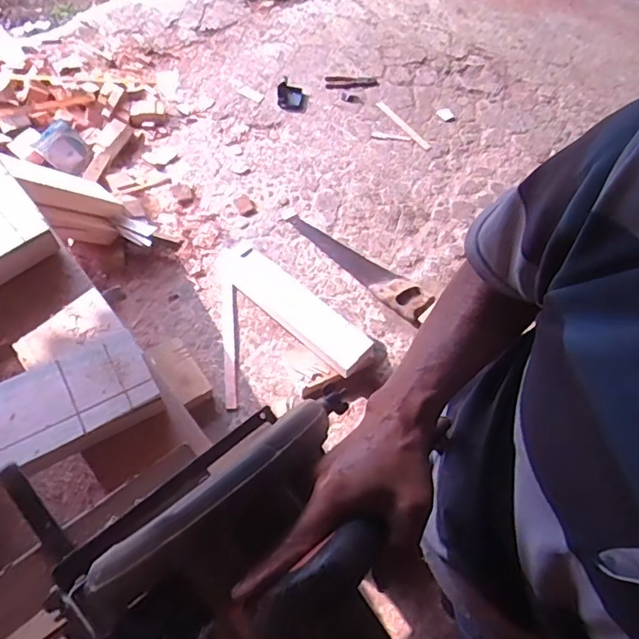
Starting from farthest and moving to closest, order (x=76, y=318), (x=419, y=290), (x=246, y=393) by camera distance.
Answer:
(x=419, y=290), (x=246, y=393), (x=76, y=318)

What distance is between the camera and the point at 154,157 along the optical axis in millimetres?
1766

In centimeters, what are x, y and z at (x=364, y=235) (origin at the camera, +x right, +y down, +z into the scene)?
(14.3, -26.8, 171.7)

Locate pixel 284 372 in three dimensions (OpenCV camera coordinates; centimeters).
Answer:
(-9.5, 14.7, 148.0)

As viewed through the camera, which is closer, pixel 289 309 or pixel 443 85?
pixel 289 309

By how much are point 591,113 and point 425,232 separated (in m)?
0.920

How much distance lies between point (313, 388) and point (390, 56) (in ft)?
4.451

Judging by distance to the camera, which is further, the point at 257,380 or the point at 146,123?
the point at 146,123

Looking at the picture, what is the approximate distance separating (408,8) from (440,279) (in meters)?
1.272

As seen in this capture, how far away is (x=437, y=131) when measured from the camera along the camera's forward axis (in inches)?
76.68

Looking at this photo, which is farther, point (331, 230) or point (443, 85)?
point (443, 85)

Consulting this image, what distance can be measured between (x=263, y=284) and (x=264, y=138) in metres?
0.611

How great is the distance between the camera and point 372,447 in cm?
37.4

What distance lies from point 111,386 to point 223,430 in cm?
73.9

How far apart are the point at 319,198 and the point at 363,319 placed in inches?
17.73

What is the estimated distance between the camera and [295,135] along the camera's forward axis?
74.42 inches

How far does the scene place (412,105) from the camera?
2002 millimetres

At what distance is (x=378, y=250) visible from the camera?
5.565ft

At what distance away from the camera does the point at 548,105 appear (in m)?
2.055

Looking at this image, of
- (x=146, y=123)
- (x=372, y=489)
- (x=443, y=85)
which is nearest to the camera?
(x=372, y=489)

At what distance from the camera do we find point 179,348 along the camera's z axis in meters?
1.445

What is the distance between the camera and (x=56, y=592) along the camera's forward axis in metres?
0.419

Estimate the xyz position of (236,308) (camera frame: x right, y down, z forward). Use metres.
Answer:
(-0.243, -0.031, 1.571)
